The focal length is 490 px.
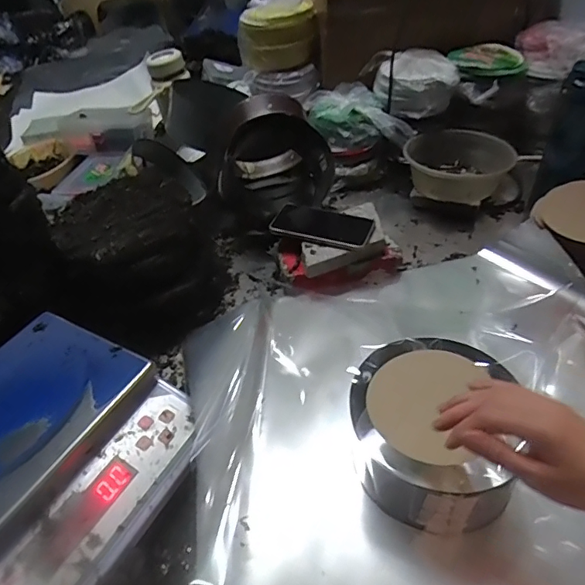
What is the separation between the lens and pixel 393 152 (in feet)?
3.271

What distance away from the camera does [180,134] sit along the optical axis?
1074 millimetres

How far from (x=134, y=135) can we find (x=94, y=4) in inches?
69.83

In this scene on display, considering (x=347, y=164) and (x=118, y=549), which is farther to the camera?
(x=347, y=164)

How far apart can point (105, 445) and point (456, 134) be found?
2.706ft

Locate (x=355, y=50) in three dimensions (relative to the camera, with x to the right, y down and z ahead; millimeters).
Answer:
(134, -513, 1037)

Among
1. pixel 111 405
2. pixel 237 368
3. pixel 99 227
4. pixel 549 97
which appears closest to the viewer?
pixel 111 405

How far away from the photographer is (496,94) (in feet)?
3.124

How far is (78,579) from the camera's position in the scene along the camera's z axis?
0.474 metres

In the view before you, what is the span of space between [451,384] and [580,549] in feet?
0.756

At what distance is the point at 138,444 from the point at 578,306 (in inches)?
24.67

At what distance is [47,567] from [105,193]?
0.538m

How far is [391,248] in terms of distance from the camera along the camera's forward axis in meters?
0.802

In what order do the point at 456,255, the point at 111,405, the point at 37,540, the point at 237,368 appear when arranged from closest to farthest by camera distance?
the point at 37,540
the point at 111,405
the point at 237,368
the point at 456,255

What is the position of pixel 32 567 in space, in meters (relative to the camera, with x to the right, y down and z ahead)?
(-0.253, 0.267, 0.475)

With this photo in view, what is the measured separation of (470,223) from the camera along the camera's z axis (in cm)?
90.9

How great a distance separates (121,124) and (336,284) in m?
0.650

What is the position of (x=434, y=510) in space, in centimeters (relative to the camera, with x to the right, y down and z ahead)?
(14.3, 21.9, 49.2)

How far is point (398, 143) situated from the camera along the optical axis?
97.0cm

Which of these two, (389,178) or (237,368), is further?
(389,178)

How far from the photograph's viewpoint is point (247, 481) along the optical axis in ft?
1.782

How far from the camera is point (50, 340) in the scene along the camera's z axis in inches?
25.39

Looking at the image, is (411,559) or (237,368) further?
(237,368)
